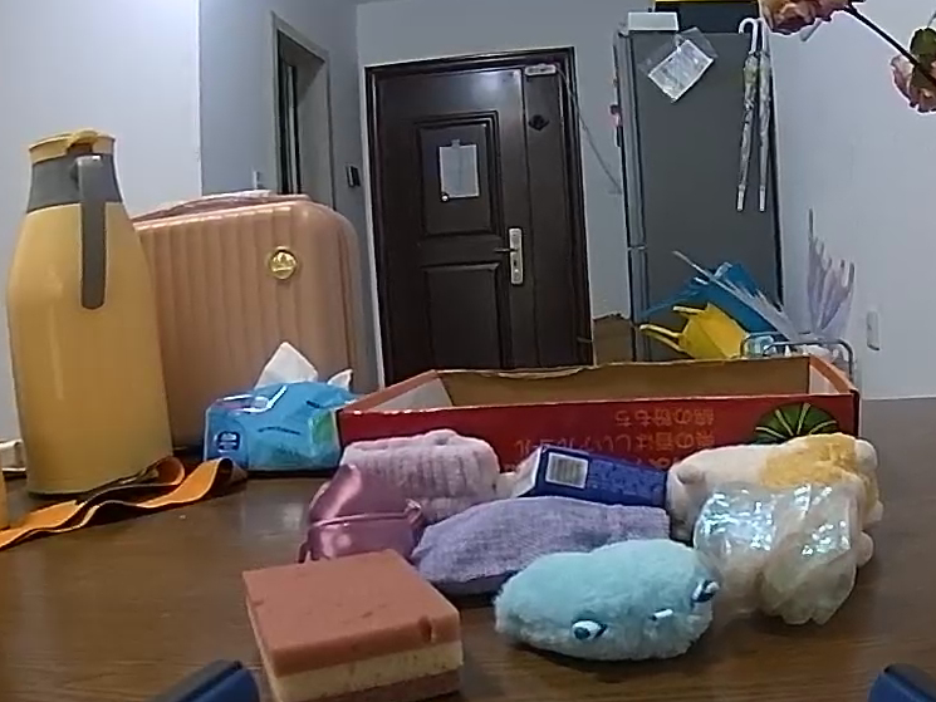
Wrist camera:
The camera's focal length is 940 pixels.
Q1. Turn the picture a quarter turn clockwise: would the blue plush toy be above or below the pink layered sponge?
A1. Below

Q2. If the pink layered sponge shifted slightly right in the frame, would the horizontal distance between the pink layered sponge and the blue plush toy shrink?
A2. Yes

